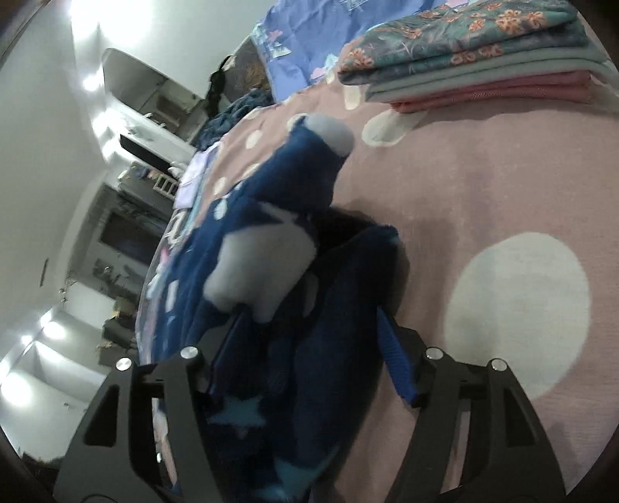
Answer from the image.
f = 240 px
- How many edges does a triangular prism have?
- Nine edges
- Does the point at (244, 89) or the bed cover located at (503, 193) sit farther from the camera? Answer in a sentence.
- The point at (244, 89) sits farther back.
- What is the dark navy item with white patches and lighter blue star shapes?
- A bunched-up soft fabric item
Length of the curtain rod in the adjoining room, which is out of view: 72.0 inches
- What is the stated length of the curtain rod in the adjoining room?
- The curtain rod in the adjoining room is stated to be 72.0 inches long.
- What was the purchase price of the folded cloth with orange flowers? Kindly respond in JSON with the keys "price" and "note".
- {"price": null, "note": "The price cannot be determined from the photo."}
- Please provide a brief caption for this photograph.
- Gripper above fabrics on a bed
